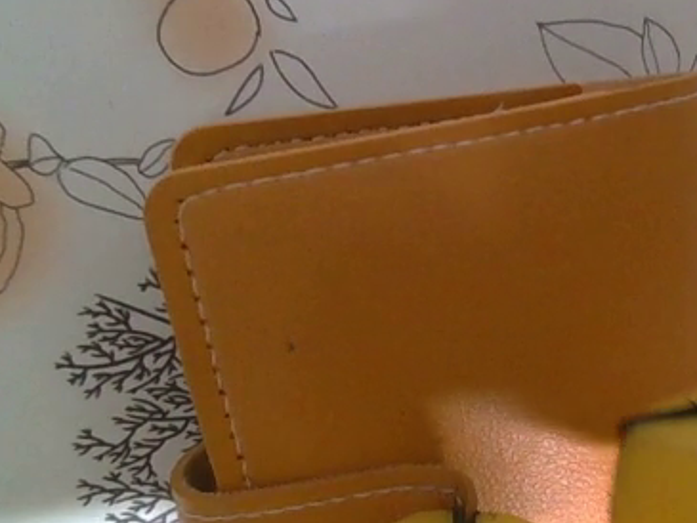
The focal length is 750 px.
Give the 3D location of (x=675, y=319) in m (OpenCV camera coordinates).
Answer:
(0.045, 0.008, 0.098)

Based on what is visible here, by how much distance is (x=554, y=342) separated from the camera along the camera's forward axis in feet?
0.306

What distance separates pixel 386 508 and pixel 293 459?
13 millimetres

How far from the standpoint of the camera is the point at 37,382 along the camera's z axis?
0.336 ft

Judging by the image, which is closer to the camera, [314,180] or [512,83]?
[314,180]

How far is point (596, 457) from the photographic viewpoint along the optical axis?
0.320 ft

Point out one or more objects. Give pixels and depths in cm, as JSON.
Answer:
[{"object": "holder", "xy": [443, 317], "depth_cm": 9.0}]

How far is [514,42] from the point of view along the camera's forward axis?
0.105 metres

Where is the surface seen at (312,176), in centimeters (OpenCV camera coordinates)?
(-0.4, -1.0, 8.5)

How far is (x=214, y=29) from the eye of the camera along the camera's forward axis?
98mm

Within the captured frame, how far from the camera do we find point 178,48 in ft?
0.320

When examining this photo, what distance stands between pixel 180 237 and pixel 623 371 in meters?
0.059

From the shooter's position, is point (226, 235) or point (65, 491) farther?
point (65, 491)

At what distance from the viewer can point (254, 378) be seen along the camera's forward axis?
0.089 metres

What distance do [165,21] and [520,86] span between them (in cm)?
4.9

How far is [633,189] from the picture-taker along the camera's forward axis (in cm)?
9.3

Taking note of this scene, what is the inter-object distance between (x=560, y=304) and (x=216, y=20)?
0.057 m
